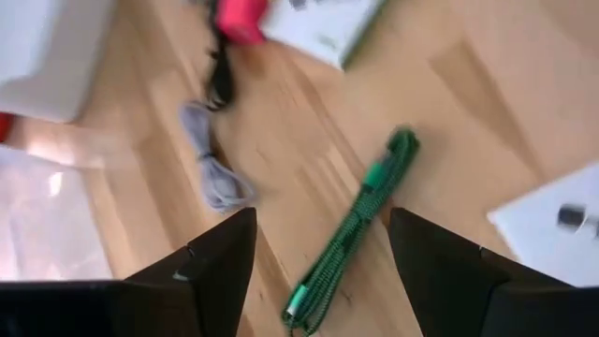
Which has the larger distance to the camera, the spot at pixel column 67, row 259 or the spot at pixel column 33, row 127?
spot at pixel column 33, row 127

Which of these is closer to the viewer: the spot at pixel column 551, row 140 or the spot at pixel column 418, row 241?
spot at pixel column 418, row 241

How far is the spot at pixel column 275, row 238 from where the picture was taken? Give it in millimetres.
254

